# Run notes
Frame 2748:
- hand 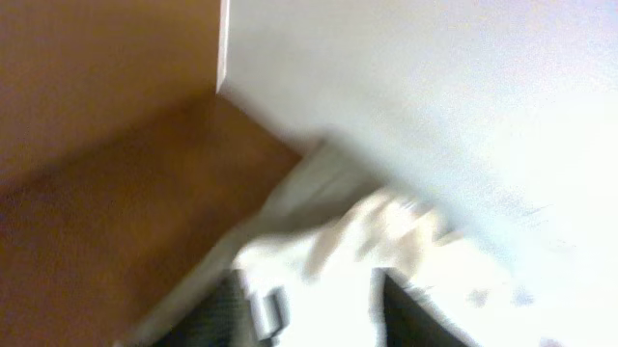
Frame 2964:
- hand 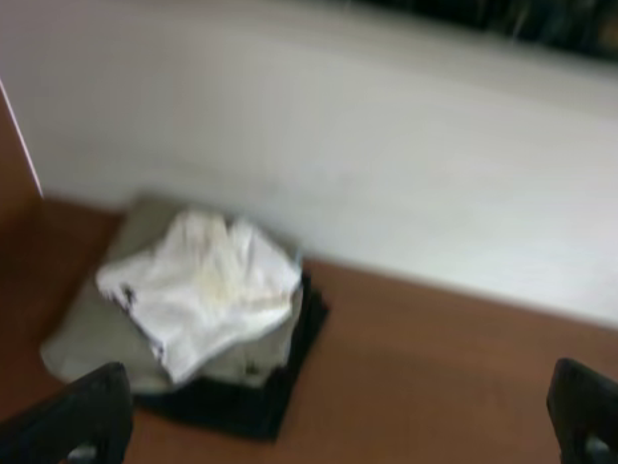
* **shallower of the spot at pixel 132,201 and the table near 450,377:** the table near 450,377
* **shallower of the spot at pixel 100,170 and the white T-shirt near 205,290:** the white T-shirt near 205,290
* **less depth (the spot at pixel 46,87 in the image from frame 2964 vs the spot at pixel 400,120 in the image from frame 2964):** the spot at pixel 400,120 in the image from frame 2964
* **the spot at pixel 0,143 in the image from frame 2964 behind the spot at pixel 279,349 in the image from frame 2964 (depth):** 12.6 centimetres
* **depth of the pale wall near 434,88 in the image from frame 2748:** 29.1 centimetres
